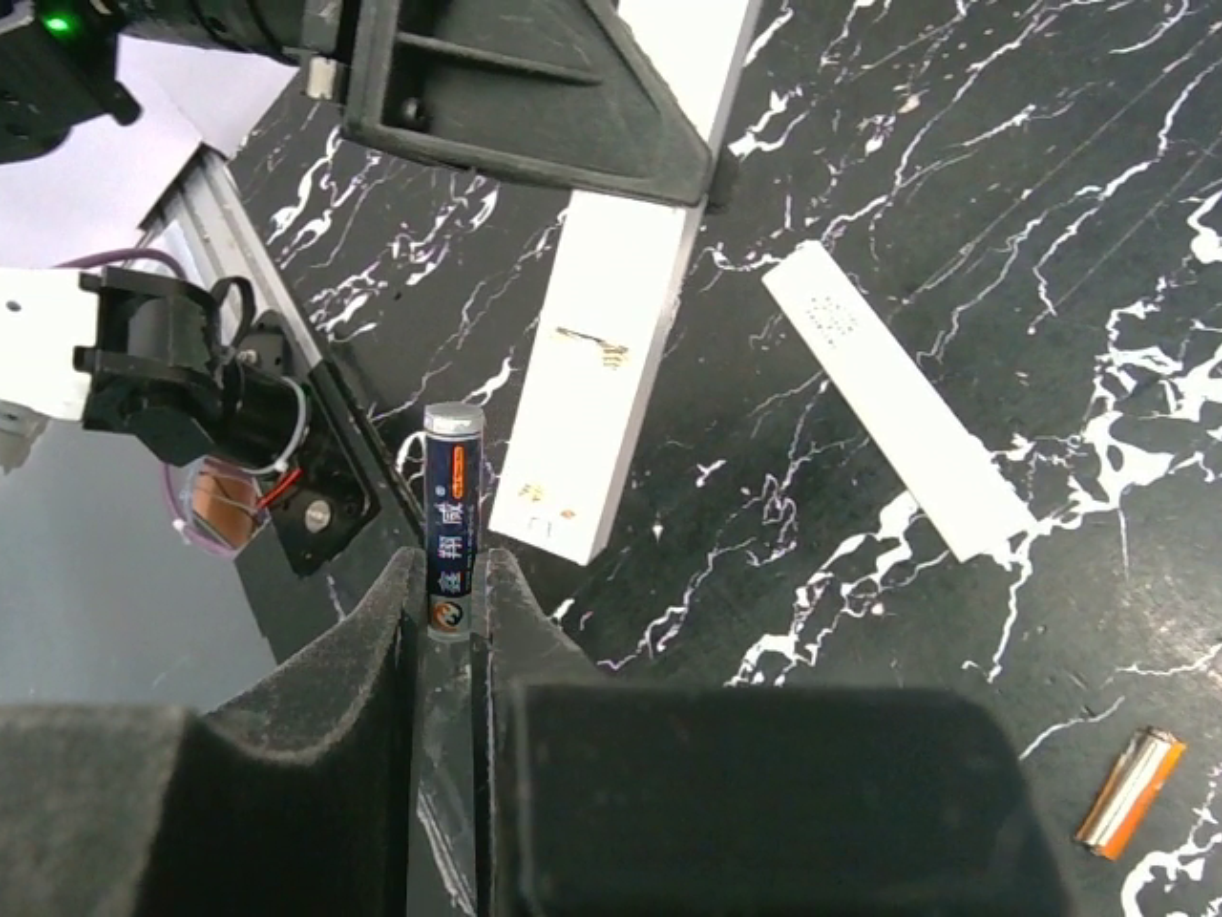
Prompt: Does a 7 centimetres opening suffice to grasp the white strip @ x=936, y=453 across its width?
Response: yes

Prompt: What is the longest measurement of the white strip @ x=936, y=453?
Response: ~15.1 centimetres

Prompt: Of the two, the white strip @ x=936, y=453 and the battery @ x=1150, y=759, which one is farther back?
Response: the white strip

